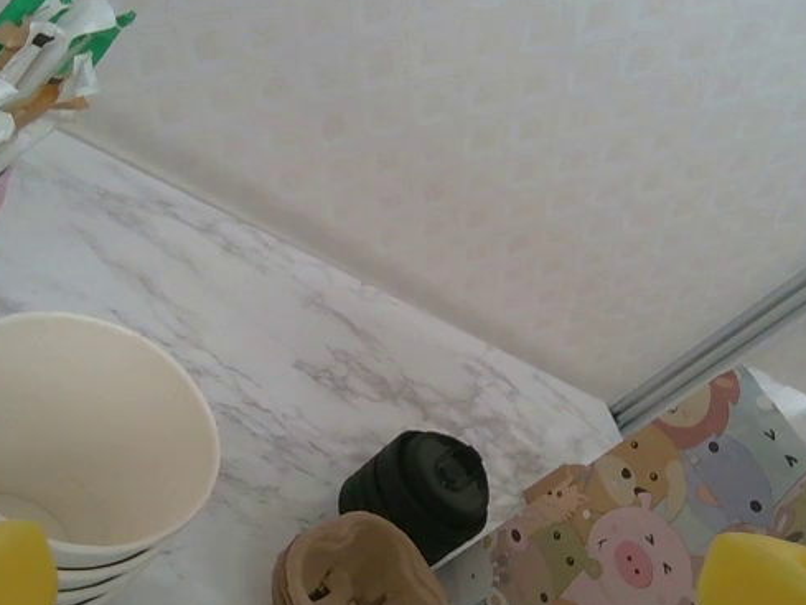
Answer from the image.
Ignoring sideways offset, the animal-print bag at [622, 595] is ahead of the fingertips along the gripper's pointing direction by 18.9 cm.
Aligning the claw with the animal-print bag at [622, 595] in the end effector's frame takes 14.0 cm right and 22.8 cm down.
